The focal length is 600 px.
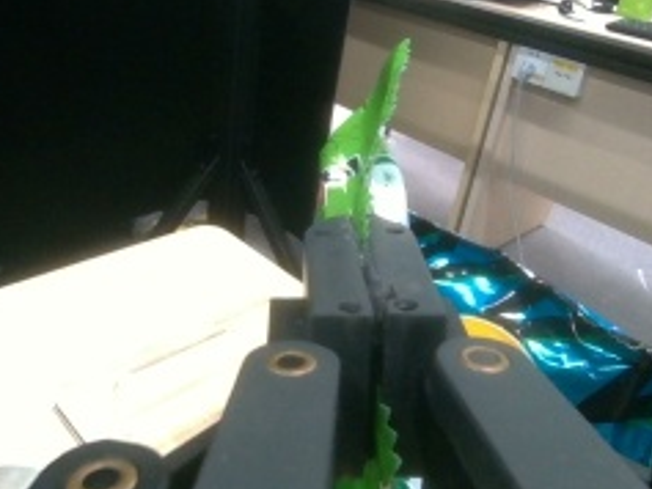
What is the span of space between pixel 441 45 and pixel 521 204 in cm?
60.1

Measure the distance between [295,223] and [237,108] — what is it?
336 mm

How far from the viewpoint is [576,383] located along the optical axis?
19.1 cm

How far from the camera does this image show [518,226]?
6.537 feet

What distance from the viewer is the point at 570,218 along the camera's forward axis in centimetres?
222.1

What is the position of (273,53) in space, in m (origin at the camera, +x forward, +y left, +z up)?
(1.365, 0.122, 0.442)

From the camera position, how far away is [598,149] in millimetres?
1425

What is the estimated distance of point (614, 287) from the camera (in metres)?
1.869

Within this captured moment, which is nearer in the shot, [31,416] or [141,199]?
[31,416]

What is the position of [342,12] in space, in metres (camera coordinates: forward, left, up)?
(1.241, -0.034, 0.488)

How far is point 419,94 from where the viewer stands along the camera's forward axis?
5.612 ft

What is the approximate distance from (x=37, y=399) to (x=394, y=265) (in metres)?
0.367

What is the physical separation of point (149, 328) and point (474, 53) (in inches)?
52.51

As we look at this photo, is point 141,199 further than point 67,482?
Yes

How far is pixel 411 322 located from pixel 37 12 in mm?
1241

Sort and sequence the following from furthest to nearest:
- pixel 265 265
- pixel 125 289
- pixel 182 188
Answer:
pixel 182 188
pixel 265 265
pixel 125 289

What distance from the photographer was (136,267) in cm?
52.2

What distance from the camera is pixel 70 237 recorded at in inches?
52.82

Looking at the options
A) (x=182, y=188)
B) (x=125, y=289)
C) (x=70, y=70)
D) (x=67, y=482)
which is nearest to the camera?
(x=67, y=482)

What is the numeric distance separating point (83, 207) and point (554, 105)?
3.733 ft

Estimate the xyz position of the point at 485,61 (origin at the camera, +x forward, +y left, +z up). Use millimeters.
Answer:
(1533, -406, 468)

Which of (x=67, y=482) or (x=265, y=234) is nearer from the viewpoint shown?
(x=67, y=482)

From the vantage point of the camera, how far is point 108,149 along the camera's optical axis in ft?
4.323
